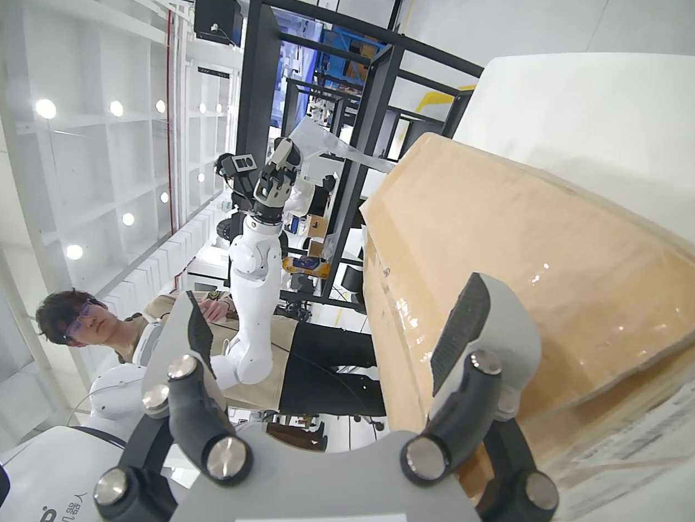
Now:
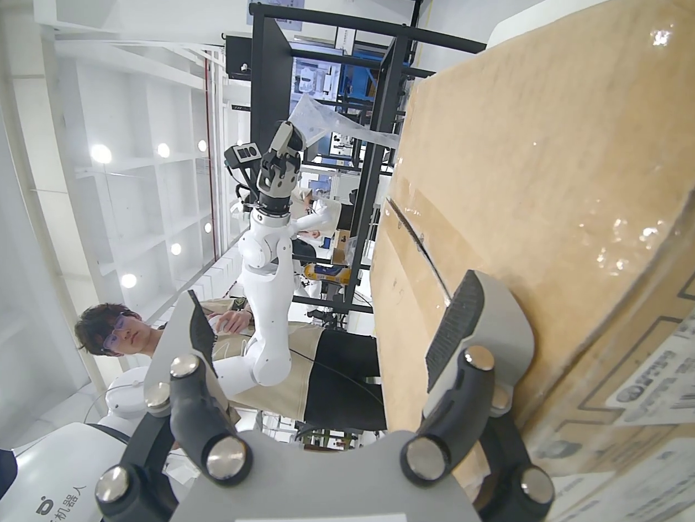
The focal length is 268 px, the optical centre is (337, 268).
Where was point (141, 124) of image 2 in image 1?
[91, 77]
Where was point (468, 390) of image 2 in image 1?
on the gripper
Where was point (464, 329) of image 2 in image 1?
on the gripper
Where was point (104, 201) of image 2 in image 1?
[47, 162]
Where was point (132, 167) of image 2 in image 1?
[79, 126]
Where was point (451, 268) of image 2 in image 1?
hidden
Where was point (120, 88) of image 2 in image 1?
[71, 35]
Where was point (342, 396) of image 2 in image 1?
[314, 384]
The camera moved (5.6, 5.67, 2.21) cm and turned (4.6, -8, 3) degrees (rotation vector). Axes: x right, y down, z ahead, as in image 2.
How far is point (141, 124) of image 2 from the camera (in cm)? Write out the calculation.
Same point in image 1: (91, 77)
Lens distortion: too large to triangulate
Depth by eye: about 354.6 cm
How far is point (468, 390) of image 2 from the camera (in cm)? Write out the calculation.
Same point in image 1: it moves with the camera, so can't triangulate
Depth by eye: about 6.8 cm
